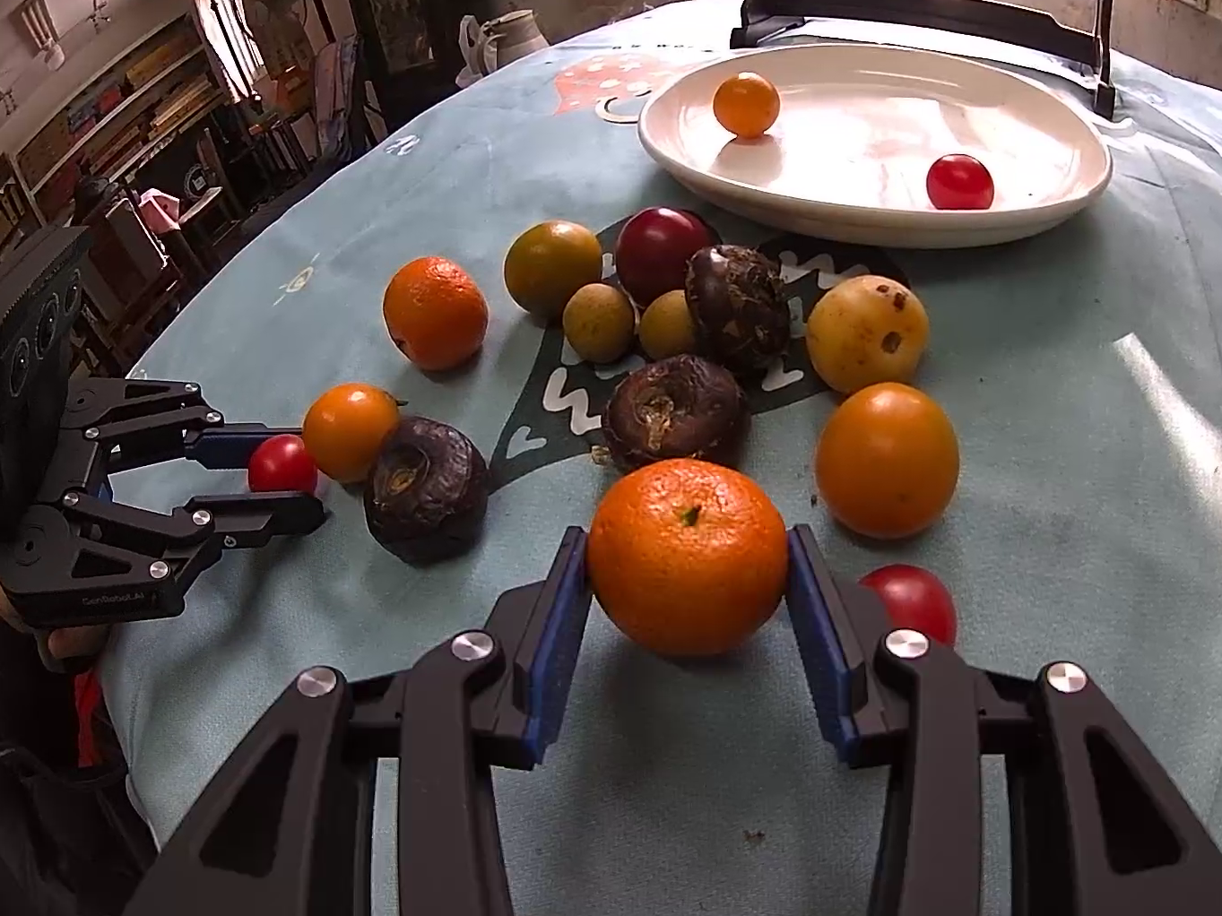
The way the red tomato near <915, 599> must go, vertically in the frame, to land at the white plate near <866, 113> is up.
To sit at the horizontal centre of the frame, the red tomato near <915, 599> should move left.
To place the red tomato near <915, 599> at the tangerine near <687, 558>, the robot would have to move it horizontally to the left in the image.
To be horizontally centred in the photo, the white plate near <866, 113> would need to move left.
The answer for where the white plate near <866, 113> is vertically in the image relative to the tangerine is up.
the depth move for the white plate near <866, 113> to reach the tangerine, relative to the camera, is closer
